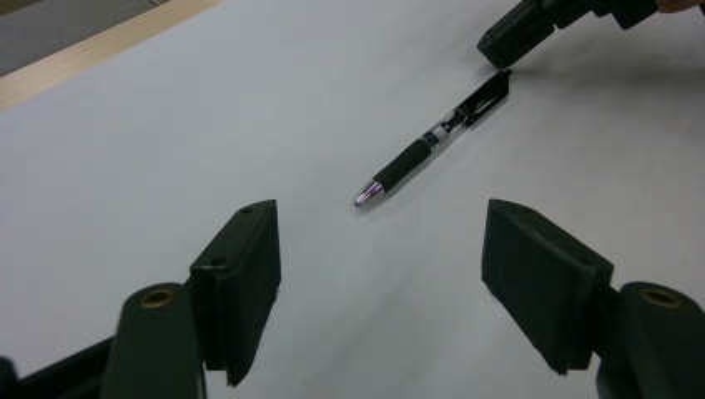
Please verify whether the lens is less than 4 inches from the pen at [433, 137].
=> No
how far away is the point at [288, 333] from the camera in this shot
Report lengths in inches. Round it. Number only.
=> 6
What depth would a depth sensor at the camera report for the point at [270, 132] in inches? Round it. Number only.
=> 9
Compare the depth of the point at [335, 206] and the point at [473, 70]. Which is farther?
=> point at [473, 70]
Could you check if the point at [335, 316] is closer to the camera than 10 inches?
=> Yes
